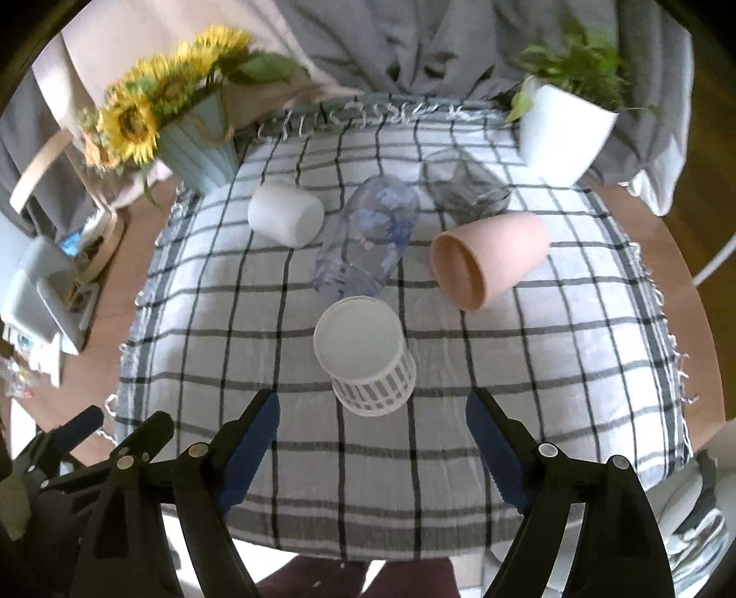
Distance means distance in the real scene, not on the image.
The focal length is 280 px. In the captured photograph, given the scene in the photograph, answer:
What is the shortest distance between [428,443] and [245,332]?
0.206 meters

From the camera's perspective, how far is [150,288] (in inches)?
12.46

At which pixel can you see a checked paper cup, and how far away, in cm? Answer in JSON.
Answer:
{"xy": [366, 359], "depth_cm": 15.7}

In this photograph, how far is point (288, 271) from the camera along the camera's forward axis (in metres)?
0.298

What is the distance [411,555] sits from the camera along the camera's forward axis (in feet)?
0.559

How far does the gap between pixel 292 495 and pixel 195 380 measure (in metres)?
0.157

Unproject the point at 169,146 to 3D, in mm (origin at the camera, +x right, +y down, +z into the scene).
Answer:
(-287, -238, 270)

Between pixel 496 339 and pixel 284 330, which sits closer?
pixel 496 339

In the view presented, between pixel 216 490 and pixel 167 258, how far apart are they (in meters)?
0.404

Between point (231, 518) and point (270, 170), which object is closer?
point (231, 518)

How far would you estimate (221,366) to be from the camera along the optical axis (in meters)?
0.258

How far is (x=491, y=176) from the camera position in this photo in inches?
10.47

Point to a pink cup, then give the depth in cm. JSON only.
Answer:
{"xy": [490, 260], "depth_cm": 20.3}

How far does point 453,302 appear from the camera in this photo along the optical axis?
0.859 feet

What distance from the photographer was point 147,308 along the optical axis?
30.0 cm

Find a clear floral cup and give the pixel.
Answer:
[368,239]

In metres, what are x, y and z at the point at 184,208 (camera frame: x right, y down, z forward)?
(-0.325, -0.185, 0.387)

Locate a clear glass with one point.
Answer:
(465, 189)

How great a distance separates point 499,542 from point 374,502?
0.118 m

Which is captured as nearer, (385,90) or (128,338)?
(128,338)

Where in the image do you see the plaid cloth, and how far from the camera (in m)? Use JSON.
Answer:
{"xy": [552, 368], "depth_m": 0.225}

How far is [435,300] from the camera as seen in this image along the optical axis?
26.8cm

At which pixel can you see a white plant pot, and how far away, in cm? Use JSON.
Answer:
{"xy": [564, 134], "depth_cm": 24.9}
